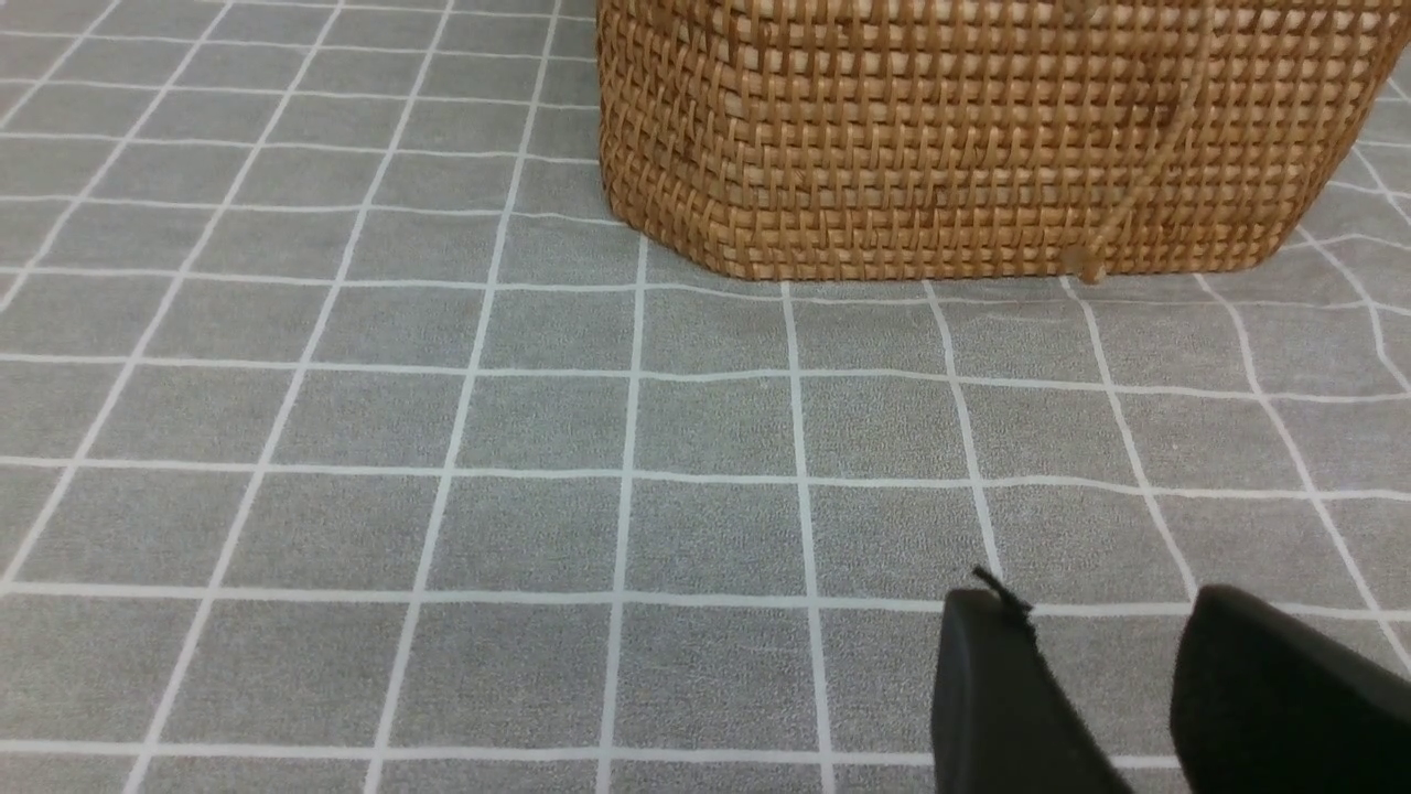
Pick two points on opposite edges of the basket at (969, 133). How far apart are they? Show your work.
Real span ≈ 23.1 cm
Opposite edges: (600, 141), (1353, 141)
Span in pixels = 1353 - 600 = 753 px
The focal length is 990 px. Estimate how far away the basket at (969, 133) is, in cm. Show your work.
Depth = focal length * real span / span in pixels = 990 * 23.1 / 753 = 30.4 cm
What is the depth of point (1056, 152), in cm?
28.9
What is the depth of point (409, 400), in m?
0.27
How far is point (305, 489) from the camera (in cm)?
24.6
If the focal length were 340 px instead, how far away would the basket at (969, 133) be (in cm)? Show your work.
Depth = focal length * real span / span in pixels = 340 * 23.1 / 753 = 10.4 cm
